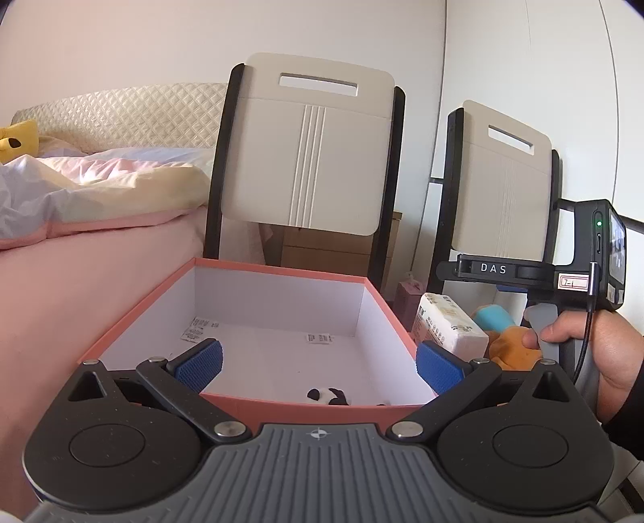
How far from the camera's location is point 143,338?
28.6cm

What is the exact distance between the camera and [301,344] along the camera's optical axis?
0.47 metres

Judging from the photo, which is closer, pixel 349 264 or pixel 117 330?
pixel 117 330

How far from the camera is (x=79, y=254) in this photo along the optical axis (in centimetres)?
26.4

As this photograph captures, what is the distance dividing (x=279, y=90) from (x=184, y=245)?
0.32m

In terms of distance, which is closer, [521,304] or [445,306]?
[445,306]

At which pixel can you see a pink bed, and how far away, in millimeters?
(81, 250), 273 millimeters

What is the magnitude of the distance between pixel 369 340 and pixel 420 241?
1.11 m

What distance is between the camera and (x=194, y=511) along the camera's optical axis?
3.5 cm

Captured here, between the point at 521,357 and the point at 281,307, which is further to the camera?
the point at 281,307

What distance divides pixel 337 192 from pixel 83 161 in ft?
2.00

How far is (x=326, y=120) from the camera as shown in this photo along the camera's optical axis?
0.49 metres

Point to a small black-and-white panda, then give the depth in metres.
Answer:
(328, 396), 0.271 metres

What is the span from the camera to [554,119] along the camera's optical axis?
0.54 metres

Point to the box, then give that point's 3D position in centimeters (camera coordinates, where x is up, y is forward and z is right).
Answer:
(382, 308), at (-5.1, 39.2, 8.6)

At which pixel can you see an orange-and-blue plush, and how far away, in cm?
(507, 338), 36.8 cm

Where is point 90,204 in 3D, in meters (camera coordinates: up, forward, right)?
(0.088, 0.313, -0.306)

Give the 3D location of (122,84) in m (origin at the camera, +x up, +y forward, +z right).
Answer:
(0.928, 1.051, -0.976)

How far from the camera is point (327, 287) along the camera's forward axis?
0.49 metres

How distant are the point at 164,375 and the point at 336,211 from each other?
1.530 ft

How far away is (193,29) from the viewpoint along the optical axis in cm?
102.1
